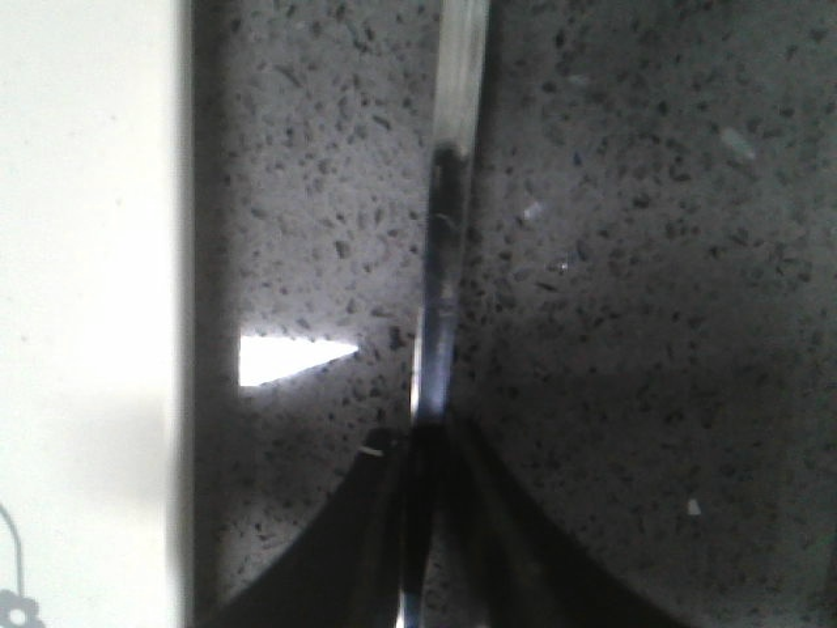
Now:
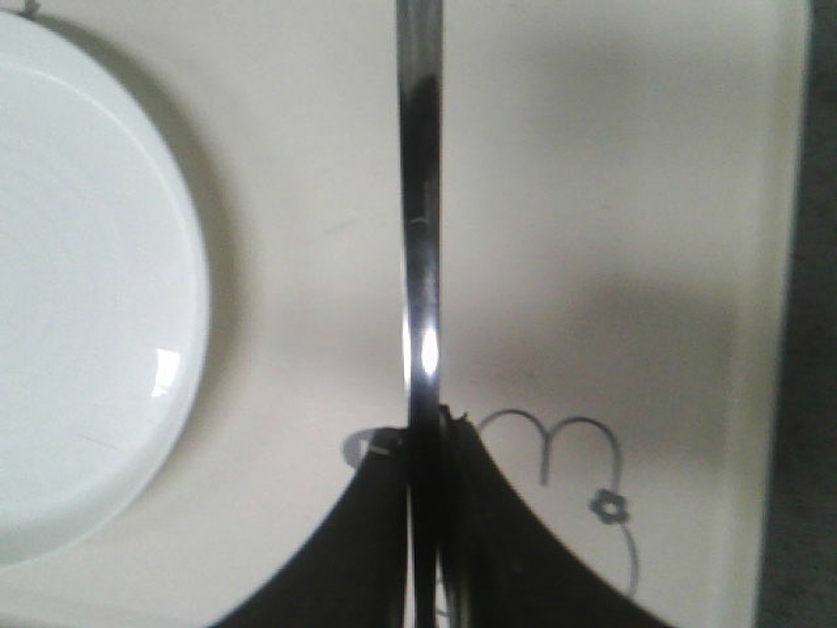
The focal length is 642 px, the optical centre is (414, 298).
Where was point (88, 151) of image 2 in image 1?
out of view
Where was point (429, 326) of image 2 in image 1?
moved
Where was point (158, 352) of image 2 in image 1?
out of view
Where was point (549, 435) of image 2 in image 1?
out of view
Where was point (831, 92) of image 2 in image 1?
out of view
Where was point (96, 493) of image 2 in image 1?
out of view
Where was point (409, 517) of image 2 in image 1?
on the gripper
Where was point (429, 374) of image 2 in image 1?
moved
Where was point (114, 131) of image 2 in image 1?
out of view
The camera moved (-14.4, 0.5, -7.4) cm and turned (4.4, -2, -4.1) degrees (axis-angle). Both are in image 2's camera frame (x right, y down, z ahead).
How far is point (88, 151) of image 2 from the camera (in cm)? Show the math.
Same point in image 1: out of view, so can't triangulate
Estimated depth ≈ 21.3 cm
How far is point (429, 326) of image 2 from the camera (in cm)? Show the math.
Same point in image 1: it moved, so can't triangulate
Estimated depth ≈ 9.6 cm
